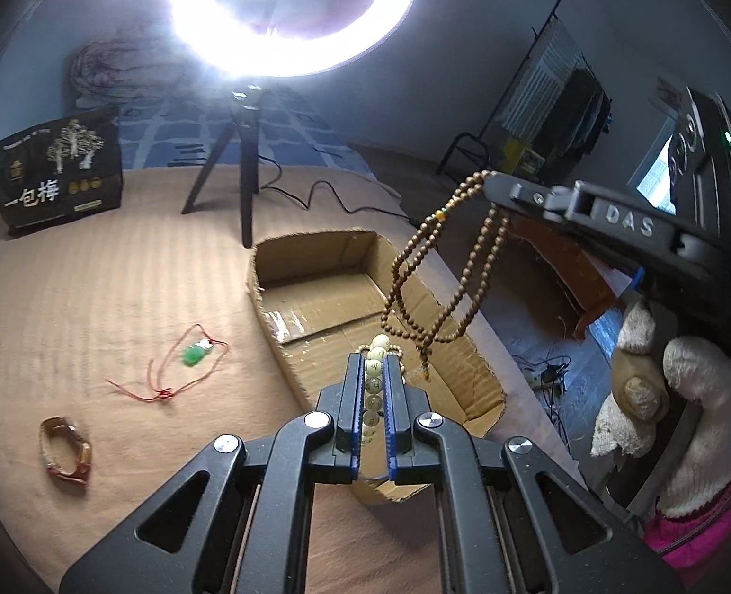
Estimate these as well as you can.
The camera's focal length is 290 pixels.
Judging by eye, the point at (513, 372) is fifteen inches from the camera.
Of the point at (586, 186) and the point at (450, 196), the one in front from the camera's view is the point at (586, 186).
Looking through the camera, the point at (396, 96) is about fifty-eight inches away.
Measured point to point, the open cardboard box at (469, 364) and the point at (469, 411) are two inches apart.
